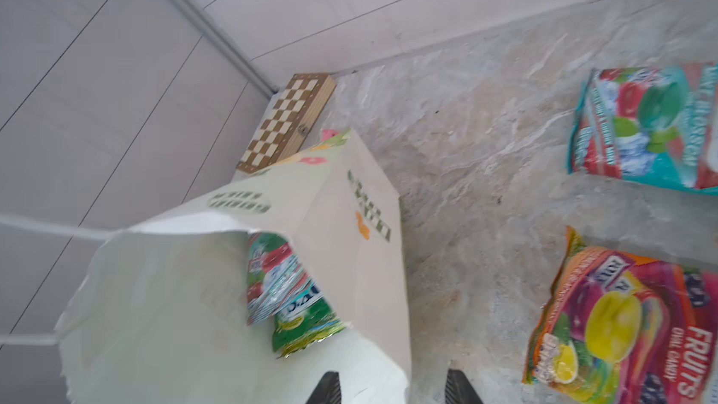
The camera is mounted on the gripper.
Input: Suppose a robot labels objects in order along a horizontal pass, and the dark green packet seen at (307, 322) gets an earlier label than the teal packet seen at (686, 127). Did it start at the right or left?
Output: left
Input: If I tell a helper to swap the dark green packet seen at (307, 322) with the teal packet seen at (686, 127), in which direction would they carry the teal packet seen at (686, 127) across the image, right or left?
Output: left
